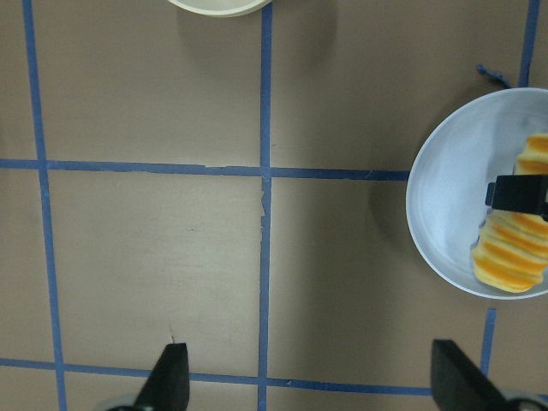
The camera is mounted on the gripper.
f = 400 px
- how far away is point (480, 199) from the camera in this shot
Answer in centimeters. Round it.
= 40
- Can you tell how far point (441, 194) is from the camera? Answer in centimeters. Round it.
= 40
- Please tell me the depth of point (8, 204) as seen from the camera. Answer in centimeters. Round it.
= 43
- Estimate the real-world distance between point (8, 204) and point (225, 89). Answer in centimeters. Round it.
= 27
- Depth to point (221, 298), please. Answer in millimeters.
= 436
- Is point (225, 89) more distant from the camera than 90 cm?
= No.
